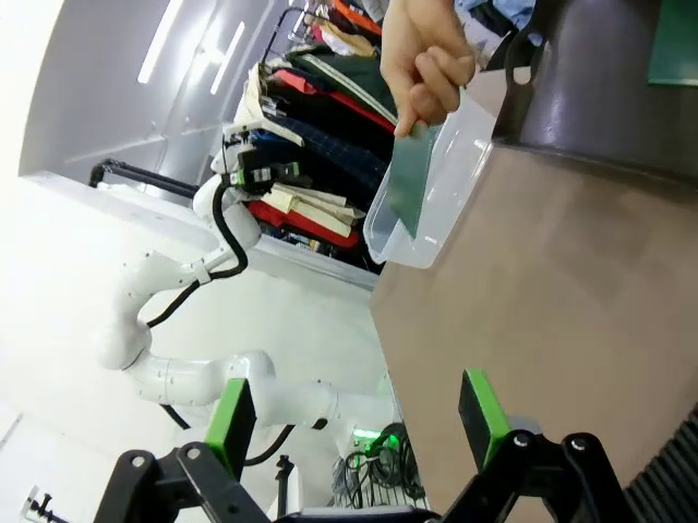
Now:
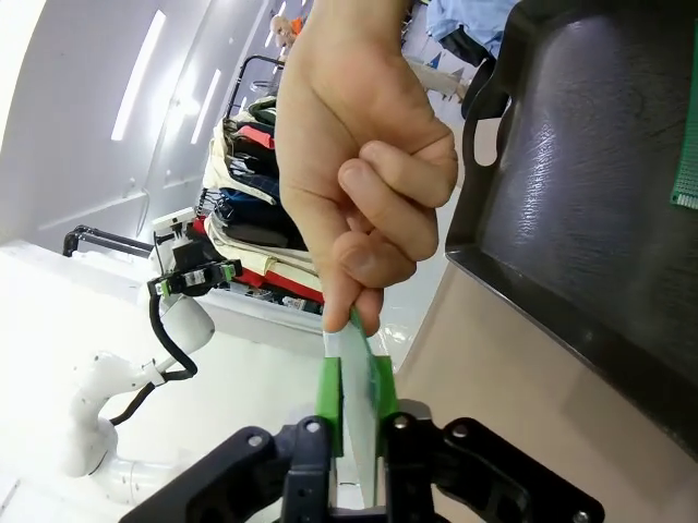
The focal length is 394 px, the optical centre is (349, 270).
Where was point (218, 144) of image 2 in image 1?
[253, 85]
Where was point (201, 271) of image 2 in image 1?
[268, 170]
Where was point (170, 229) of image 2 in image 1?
[238, 135]
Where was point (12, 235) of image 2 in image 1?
[38, 166]
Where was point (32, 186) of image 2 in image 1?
[61, 120]
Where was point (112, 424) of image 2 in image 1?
[148, 326]
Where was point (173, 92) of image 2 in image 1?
[200, 40]
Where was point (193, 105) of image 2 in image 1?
[216, 55]
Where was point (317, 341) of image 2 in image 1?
[327, 281]
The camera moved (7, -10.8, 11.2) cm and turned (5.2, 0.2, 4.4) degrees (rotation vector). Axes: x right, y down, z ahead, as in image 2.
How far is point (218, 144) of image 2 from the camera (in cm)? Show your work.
Match in image 1: (253, 85)
Lens distortion: too large to triangulate
Depth: about 167.0 cm
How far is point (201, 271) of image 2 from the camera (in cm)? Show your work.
Match in image 1: (268, 170)
Lens distortion: too large to triangulate
Depth: about 59.2 cm
